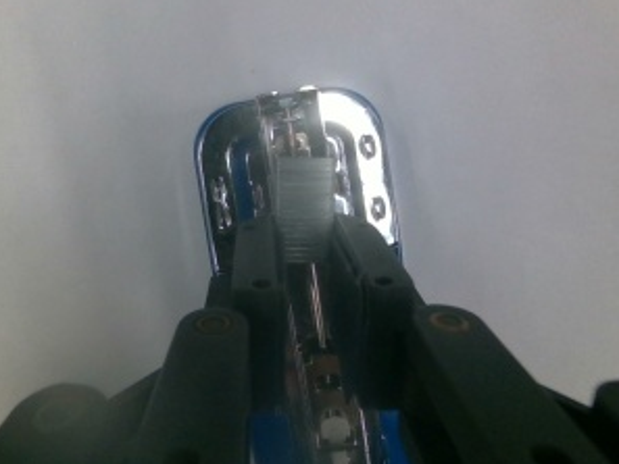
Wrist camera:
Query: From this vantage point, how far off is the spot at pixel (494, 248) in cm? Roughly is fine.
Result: Approx. 15 cm.
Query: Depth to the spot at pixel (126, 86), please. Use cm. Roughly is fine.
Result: Approx. 14 cm.
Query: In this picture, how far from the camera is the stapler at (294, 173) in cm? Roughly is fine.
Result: Approx. 9 cm.
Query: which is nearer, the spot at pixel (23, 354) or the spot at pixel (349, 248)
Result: The spot at pixel (349, 248).
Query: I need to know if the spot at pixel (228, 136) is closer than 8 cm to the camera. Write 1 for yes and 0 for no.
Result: 0
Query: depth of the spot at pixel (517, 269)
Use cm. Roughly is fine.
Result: Approx. 15 cm.
